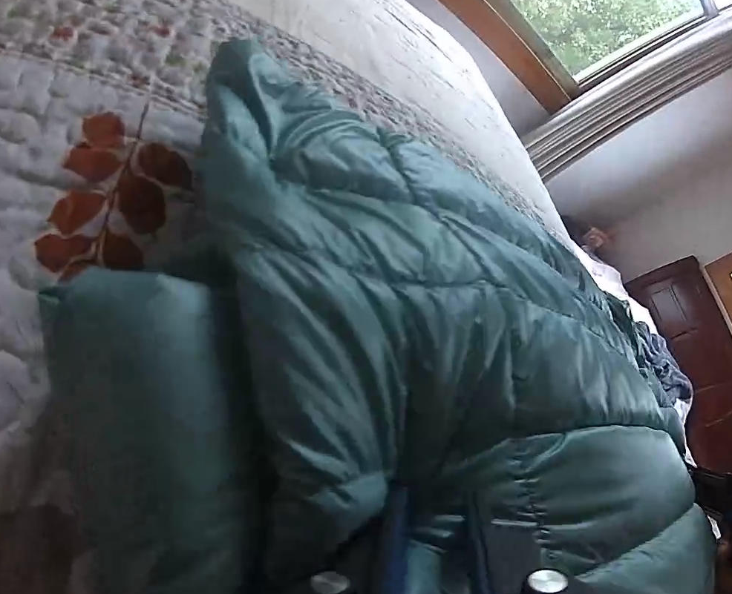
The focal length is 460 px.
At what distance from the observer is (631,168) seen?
91.58 inches

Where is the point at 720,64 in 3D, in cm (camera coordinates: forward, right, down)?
(151.0, 161.5, -125.6)

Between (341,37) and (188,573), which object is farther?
(341,37)

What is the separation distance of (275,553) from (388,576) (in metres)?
0.025

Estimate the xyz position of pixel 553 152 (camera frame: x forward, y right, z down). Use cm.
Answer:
(207.1, 89.9, -75.7)

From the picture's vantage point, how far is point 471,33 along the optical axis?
1705 millimetres

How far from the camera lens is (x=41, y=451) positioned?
0.083 m

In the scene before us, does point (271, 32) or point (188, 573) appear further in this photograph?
point (271, 32)

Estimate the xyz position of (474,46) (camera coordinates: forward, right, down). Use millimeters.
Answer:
(1760, 426, -1128)

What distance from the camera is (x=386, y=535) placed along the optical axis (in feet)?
0.281

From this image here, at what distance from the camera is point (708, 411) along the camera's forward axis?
188.4 cm

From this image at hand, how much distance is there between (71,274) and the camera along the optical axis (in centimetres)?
11.3

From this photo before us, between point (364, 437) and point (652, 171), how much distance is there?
2966 mm

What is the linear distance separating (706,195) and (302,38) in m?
3.062

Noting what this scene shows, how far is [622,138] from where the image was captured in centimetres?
213.1

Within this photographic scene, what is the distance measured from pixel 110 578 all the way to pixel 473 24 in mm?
2086

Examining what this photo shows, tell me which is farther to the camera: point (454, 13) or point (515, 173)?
point (454, 13)

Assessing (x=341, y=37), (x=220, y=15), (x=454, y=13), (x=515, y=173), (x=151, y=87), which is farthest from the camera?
(x=454, y=13)

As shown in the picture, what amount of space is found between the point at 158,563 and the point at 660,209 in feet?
10.710

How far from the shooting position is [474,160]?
16.51 inches

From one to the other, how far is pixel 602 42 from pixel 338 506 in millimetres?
2468

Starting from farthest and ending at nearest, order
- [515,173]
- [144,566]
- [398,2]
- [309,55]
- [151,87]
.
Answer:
[398,2]
[515,173]
[309,55]
[151,87]
[144,566]

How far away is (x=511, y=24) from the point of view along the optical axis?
1.717 meters
